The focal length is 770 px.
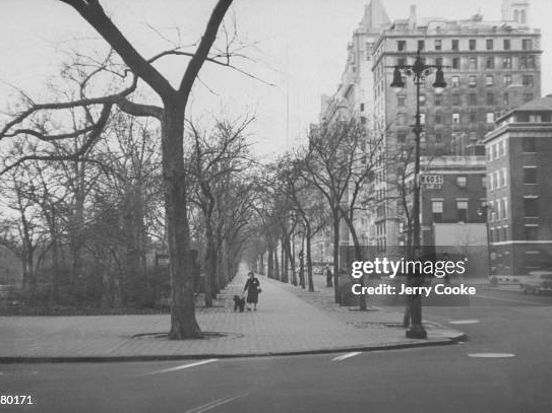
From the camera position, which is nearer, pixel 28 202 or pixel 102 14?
pixel 102 14

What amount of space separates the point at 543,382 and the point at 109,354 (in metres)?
8.31

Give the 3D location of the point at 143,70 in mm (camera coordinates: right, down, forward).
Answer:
(-3093, -3188, 18110)

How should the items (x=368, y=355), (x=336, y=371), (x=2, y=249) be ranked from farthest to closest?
(x=2, y=249)
(x=368, y=355)
(x=336, y=371)

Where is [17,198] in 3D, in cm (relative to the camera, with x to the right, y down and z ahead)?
(-1280, -40, 3841)

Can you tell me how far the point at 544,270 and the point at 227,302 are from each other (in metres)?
20.9

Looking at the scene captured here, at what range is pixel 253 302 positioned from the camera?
106ft

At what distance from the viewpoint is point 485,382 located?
11446 mm

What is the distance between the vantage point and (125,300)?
103 feet

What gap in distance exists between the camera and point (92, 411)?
9.05 m

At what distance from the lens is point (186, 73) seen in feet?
60.9

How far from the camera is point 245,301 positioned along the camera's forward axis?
34.2 m

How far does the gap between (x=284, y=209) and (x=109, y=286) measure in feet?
70.9

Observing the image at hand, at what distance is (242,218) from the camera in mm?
52306

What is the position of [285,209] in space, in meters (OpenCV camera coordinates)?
(0.62, 0.21, 51.93)

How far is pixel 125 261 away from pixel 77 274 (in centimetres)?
248

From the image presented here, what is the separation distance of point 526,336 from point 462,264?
40.8m

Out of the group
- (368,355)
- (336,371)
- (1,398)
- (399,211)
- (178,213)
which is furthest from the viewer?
(399,211)

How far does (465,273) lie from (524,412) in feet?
226

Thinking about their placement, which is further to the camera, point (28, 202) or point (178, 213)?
point (28, 202)

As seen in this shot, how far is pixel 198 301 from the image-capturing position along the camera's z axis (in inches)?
1564

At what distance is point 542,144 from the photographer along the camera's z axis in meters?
72.4

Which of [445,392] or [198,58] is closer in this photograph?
[445,392]
